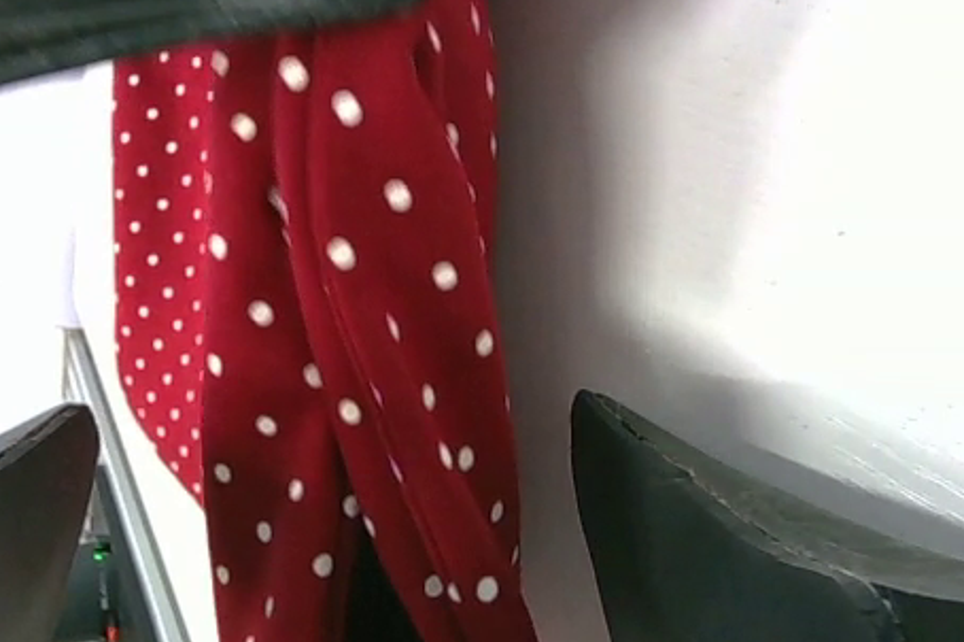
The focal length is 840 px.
sensor-to-lifted red skirt at (357,411) distance ... 12 centimeters.
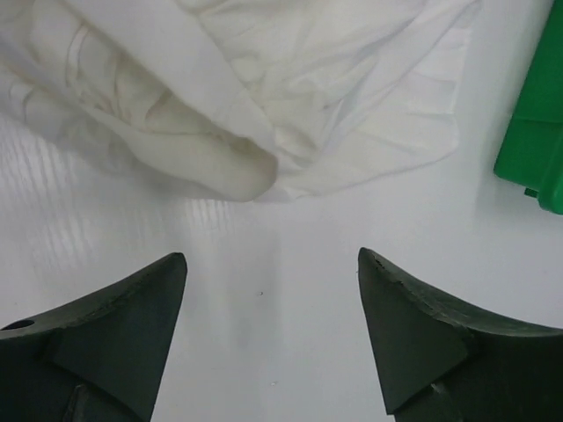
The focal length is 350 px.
sensor-to-green tray at (538,133) distance ... 25 centimeters.
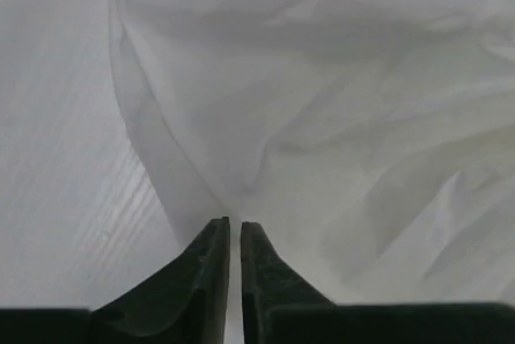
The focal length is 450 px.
sensor-to-white skirt at (399,103) distance ... 15 centimeters.
